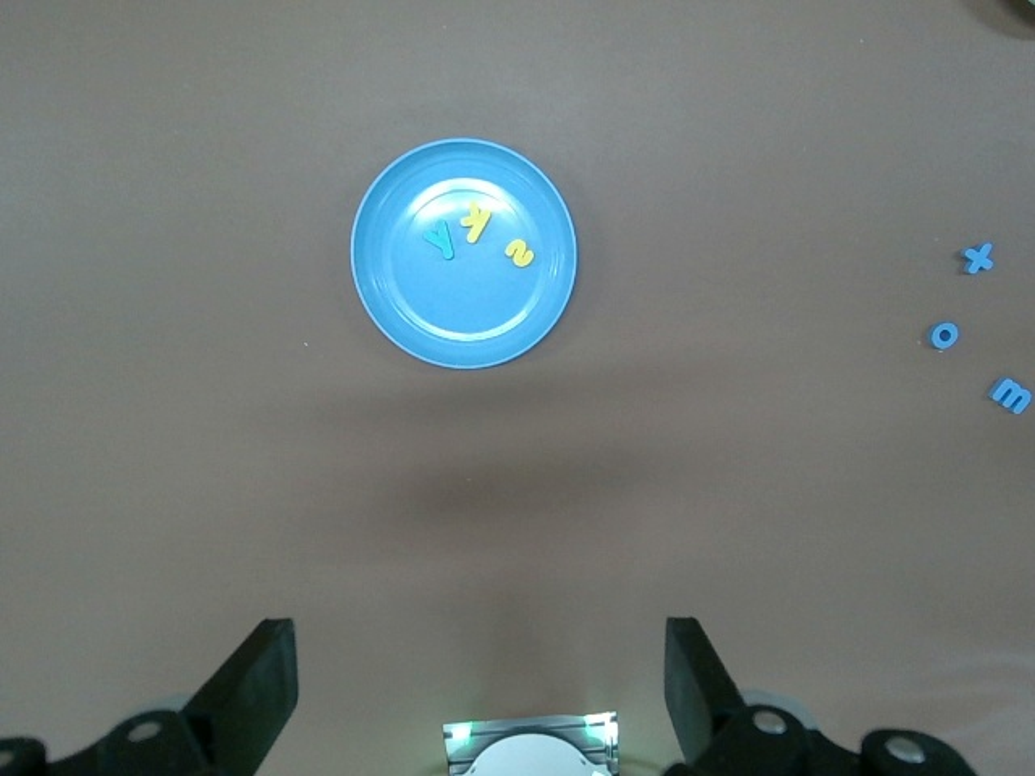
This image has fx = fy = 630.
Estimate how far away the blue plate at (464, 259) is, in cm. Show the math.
True size ≈ 19.7 cm
Opposite edges: (464, 139), (464, 367)
Apparent size = 367 − 139 = 228 px
Depth = focal length × true size / apparent size = 630 × 19.7 / 228 = 54.4 cm
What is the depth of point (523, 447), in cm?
61.4
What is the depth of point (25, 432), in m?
0.600
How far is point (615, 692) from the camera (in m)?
0.685
